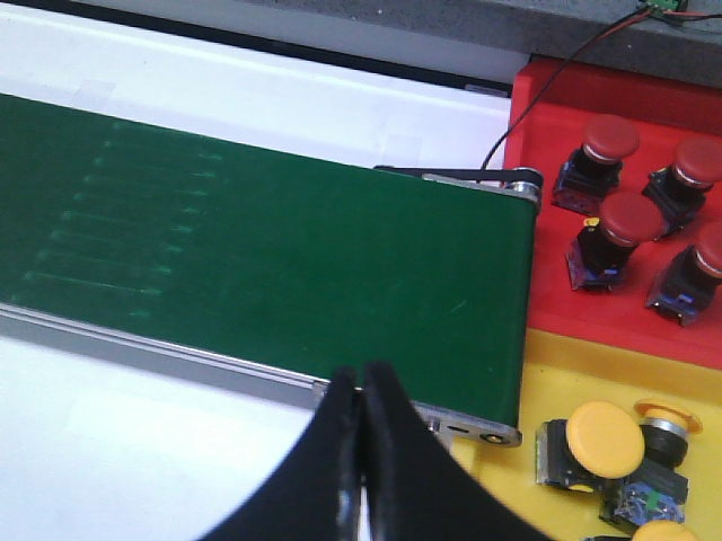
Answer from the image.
The z-distance from the camera to the spot at 697,267 is 341 millimetres.
The vector from the spot at 697,267 to the spot at 326,153 has a length of 284 millimetres.
The distance from the camera to the spot at 326,153 is 467 millimetres.
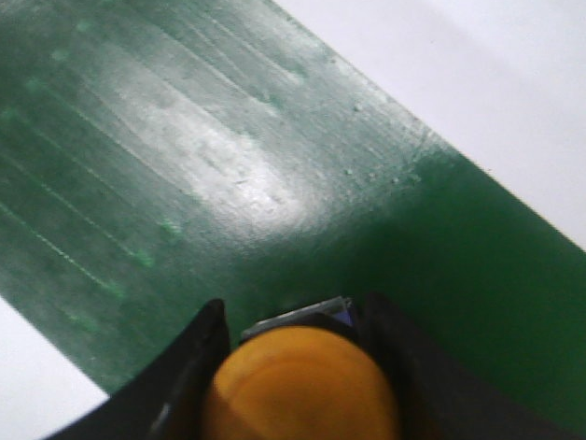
The z-distance from the camera to the spot at 77,268 is 166 millimetres.
The vector from the spot at 330,168 to the spot at 88,137 has a length of 89 millimetres.
The distance from the camera to the spot at 436,19 is 234 millimetres.
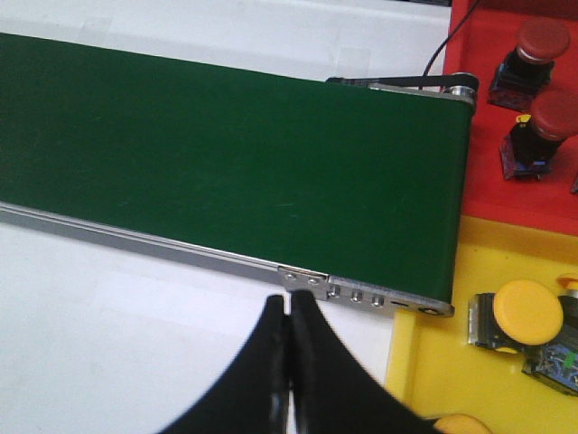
The z-distance from the camera to the spot at 482,236 is 341 millimetres.
The vector from the spot at 414,45 to the spot at 490,410 has a length of 325 millimetres.
The distance from the camera to the spot at 490,410 is 308 millimetres.
